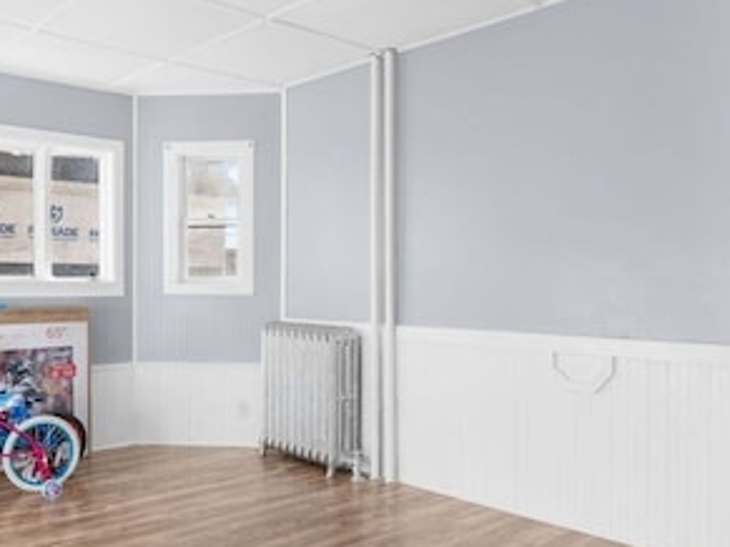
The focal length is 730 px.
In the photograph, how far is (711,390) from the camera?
3514 millimetres

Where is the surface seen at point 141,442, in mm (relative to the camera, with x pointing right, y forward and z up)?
(-1755, 5508, -1327)

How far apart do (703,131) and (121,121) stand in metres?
3.93

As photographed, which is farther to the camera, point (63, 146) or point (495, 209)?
point (63, 146)

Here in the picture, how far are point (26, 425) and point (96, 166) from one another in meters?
2.17

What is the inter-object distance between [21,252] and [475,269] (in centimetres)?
333

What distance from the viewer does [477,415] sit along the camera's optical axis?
14.2 ft

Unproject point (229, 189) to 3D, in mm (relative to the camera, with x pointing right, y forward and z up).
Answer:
(-1092, 5759, 658)

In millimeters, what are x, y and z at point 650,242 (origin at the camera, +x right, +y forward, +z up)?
(1331, 3723, 139)

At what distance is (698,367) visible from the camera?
3547 millimetres

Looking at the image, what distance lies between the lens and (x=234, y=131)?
222 inches

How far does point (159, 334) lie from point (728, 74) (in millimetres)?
4016

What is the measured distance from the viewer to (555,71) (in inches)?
161

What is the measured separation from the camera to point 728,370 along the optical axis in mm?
3467

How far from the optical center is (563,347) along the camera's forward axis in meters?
3.99

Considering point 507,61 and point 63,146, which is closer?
point 507,61

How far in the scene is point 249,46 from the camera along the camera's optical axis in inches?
182

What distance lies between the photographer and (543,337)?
4.08 meters

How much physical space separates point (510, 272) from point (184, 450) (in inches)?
110

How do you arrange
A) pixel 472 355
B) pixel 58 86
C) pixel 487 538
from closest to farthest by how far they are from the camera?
pixel 487 538 < pixel 472 355 < pixel 58 86

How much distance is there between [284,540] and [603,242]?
218cm

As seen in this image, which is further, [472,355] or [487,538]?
[472,355]

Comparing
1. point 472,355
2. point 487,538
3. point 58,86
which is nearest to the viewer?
point 487,538
